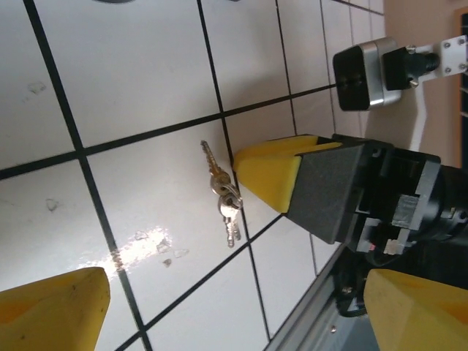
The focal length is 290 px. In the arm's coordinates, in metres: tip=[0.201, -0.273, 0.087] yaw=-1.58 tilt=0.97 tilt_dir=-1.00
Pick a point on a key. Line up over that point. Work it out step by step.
Key: pixel (228, 204)
Spot straight below the gripper: (114, 246)
Gap right in the picture ≈ 0.082 m
Gap up in the picture ≈ 0.017 m
Picture right, in the arm's axes = (cos(yaw), sin(yaw)) = (cos(-1.58), sin(-1.58)) = (-0.009, -1.000)
Picture up, in the arm's axes = (-sin(yaw), cos(yaw)) = (1.000, -0.009)
Move = gap right × picture right + gap up × picture up = 0.082 × (-0.009, -1.000) + 0.017 × (1.000, -0.009) = (0.016, -0.082) m
New position = tip + move = (0.201, -0.273) + (0.016, -0.082) = (0.217, -0.355) m
Distance to move = √(0.016² + (-0.082)²) = 0.084 m
Lined up to begin with (within 0.02 m)? 0.084 ≥ 0.02, so no
